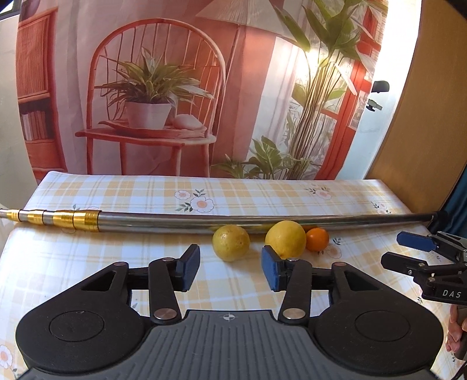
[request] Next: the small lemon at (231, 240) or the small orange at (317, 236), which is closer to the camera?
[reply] small lemon
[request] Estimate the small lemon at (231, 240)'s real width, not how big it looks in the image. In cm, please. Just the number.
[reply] 4.4
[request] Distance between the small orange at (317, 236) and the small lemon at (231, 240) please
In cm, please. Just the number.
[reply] 13.6
